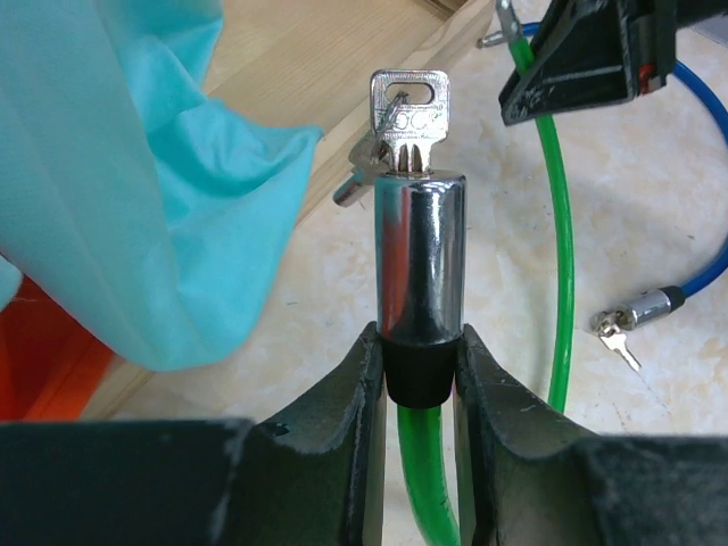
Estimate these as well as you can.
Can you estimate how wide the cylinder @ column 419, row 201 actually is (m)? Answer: To fit around the cylinder @ column 419, row 201, the fingers should spread 0.021 meters.
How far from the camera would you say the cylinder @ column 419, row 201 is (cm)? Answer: The z-distance from the camera to the cylinder @ column 419, row 201 is 10.7 centimeters.
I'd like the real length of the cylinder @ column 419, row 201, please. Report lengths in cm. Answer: The longest side of the cylinder @ column 419, row 201 is approximately 4.0 centimeters.
